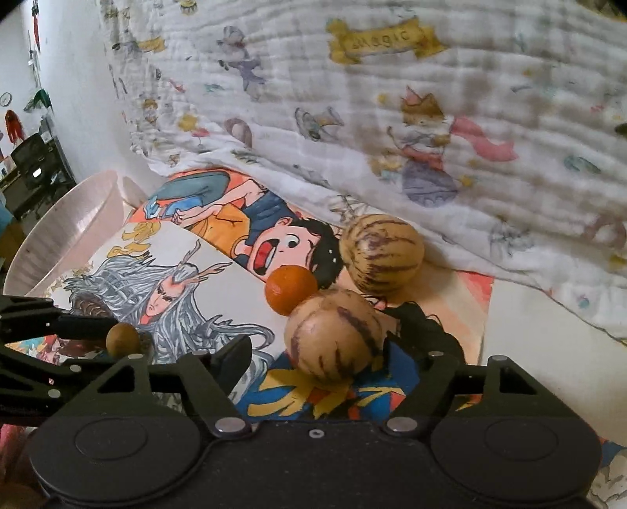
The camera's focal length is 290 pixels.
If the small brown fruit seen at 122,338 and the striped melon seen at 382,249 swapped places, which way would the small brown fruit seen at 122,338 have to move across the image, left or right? right
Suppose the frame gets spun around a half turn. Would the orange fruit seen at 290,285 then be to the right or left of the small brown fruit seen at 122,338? left
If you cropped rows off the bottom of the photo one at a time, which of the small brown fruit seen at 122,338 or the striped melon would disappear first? the small brown fruit
